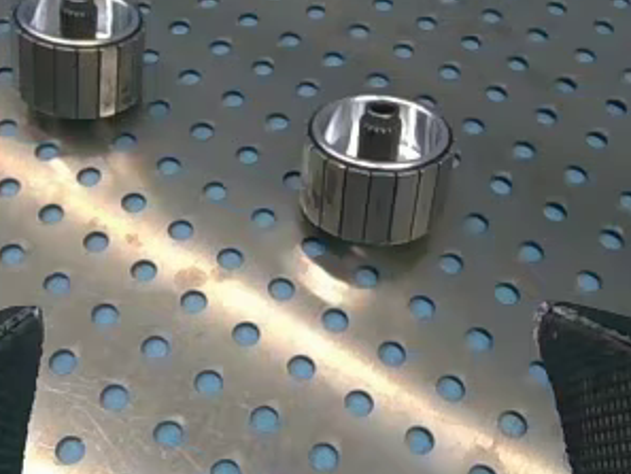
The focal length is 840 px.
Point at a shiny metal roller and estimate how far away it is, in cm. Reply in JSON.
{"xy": [81, 37], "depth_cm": 24.9}
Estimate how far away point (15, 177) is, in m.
0.250
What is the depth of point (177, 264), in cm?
23.3
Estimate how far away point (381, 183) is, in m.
0.214
